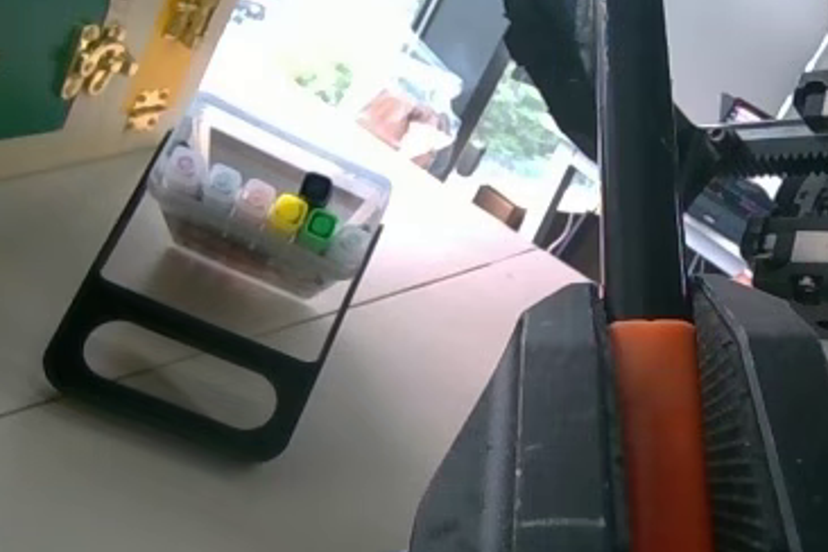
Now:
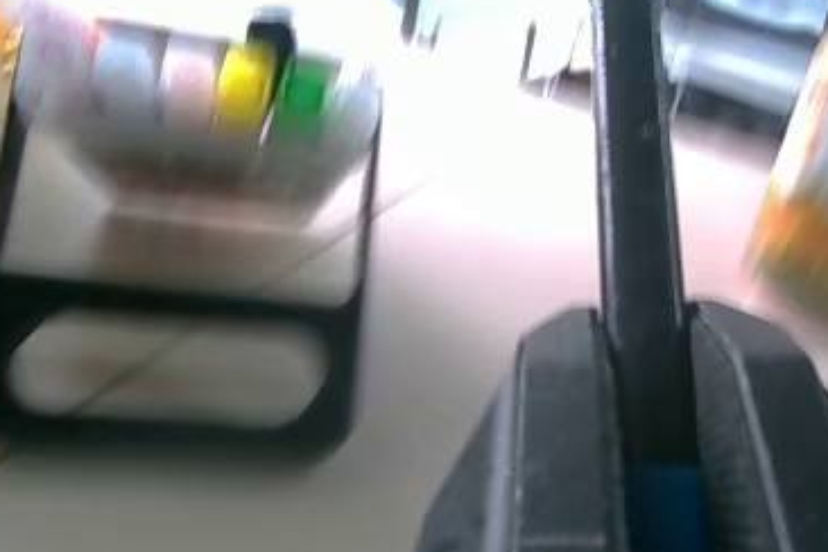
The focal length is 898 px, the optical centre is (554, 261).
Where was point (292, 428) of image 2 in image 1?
[252, 433]
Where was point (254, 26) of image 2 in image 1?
[310, 175]
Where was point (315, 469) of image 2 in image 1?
[254, 468]
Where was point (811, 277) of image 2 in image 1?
hidden
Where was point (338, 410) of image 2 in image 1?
[282, 432]
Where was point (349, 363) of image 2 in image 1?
[300, 402]
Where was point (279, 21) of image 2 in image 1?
[325, 176]
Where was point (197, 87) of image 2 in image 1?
[261, 202]
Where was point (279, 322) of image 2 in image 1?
[263, 362]
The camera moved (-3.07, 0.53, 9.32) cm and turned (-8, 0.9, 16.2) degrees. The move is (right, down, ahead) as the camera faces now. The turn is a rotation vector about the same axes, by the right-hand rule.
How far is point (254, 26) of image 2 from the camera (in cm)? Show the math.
In image 1: (310, 175)
Lens distortion: small
With the camera's turn undone = (310, 175) rotated by (8, -0.9, -16.2) degrees = (258, 123)
Disparity in y = 123 − 26 = 97 px
Pixels from centre = 123 − 261 = -138 px
Depth = (focal length × move down − pixels from centre × move ahead) / disparity = (898 × 0.53 − (-138) × 9.32) / 97 = (475.94 − (-1286.16)) / 97 = 1762.1 / 97 = 18.2 cm
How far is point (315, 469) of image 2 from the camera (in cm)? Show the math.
In image 1: (254, 468)
Lens distortion: small
With the camera's turn undone = (254, 468) rotated by (8, -0.9, -16.2) degrees = (298, 417)
Disparity in y = 417 − 469 = -52 px
Pixels from centre = 417 − 261 = 156 px
Depth = (focal length × move down − pixels from centre × move ahead) / disparity = (898 × 0.53 − 156 × 9.32) / (-52) = (475.94 − 1453.92) / (-52) = -977.98 / (-52) = 18.8 cm
